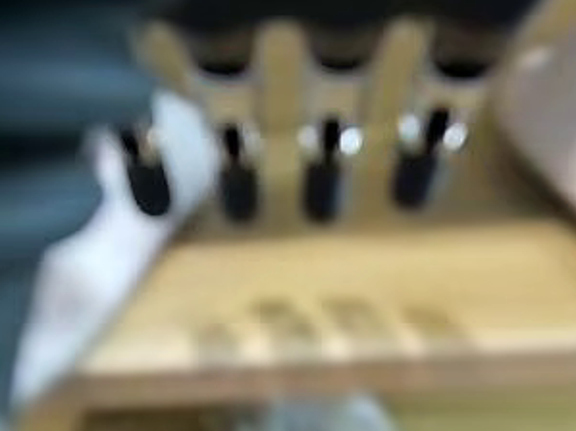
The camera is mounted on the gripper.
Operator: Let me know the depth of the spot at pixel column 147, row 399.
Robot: 17.3 centimetres
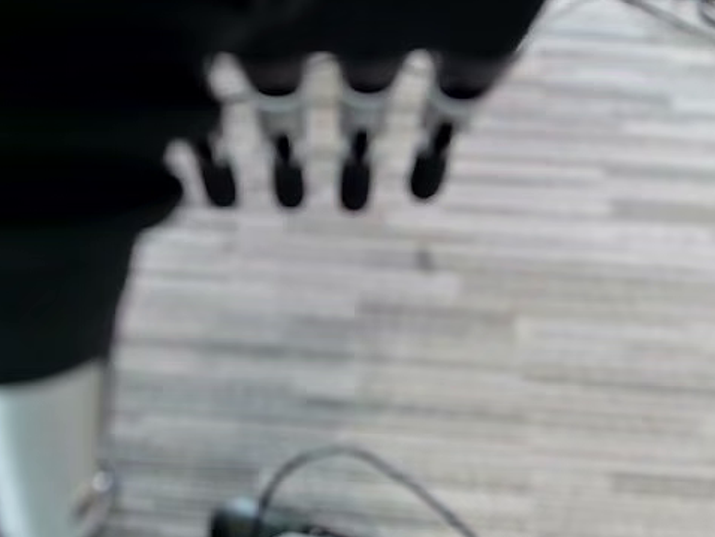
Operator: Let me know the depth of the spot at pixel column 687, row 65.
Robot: 88.1 centimetres
